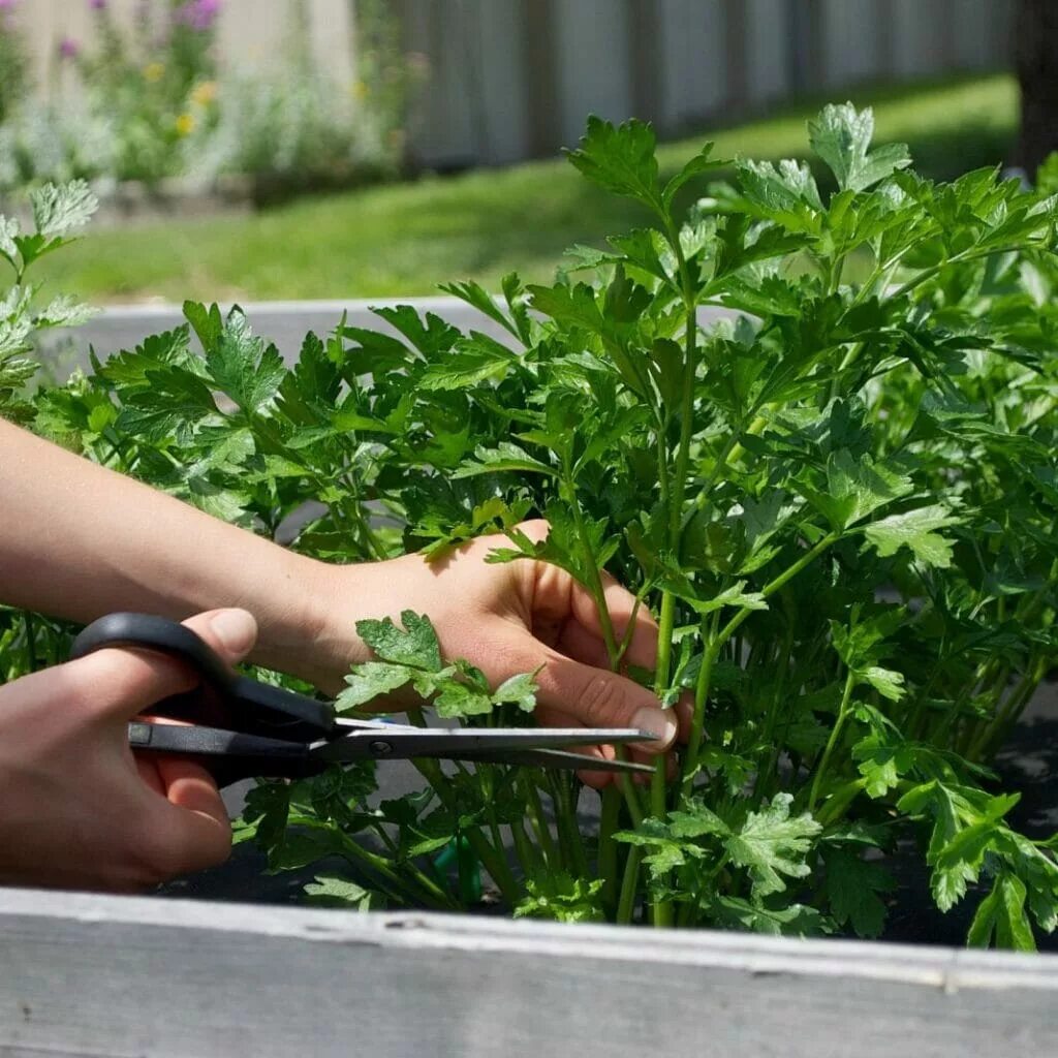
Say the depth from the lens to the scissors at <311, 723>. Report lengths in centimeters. About 79.8cm
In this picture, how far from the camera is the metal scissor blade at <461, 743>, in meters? About 0.789m
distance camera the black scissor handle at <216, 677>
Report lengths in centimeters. About 78.2cm
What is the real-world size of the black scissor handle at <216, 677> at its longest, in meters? About 0.087m
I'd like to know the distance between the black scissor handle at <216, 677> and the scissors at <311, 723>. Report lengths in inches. About 1.5in
